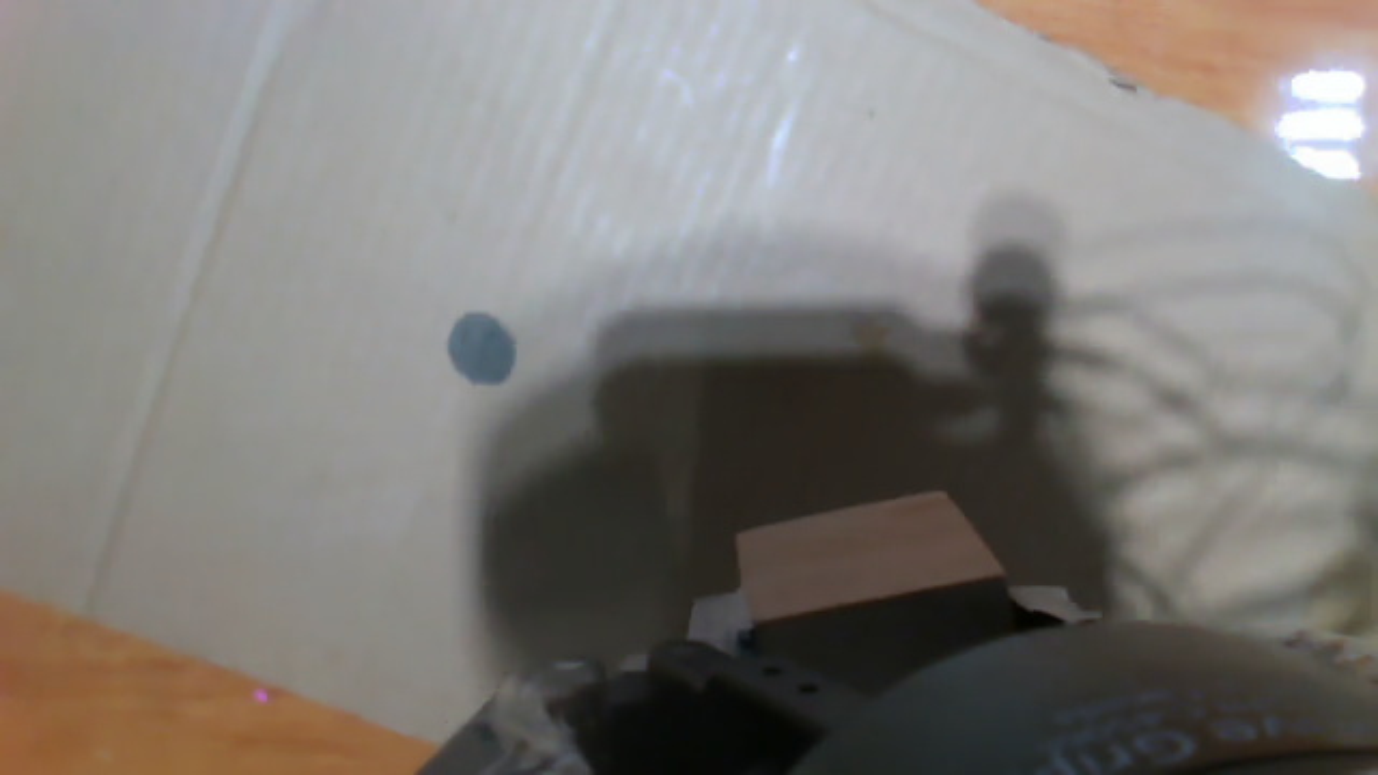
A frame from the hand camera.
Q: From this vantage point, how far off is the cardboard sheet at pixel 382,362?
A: 30.5 centimeters.
